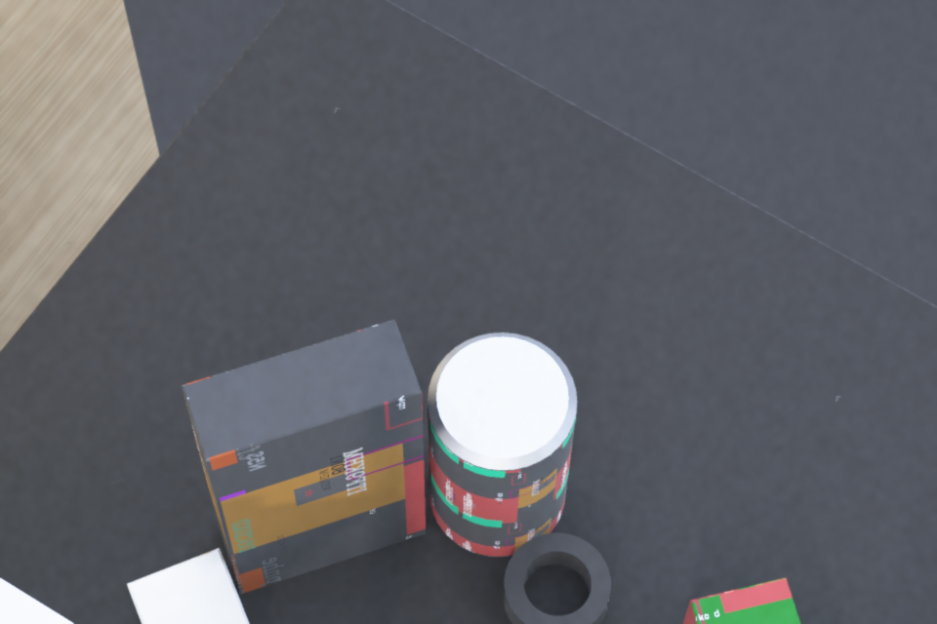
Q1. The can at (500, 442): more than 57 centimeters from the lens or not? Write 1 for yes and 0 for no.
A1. 1

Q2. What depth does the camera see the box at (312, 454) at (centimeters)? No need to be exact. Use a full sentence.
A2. The camera sees the box at (312, 454) at a depth of 96 centimeters.

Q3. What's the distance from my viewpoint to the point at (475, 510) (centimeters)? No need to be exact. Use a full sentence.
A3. The depth at the point at (475, 510) is 104 centimeters.

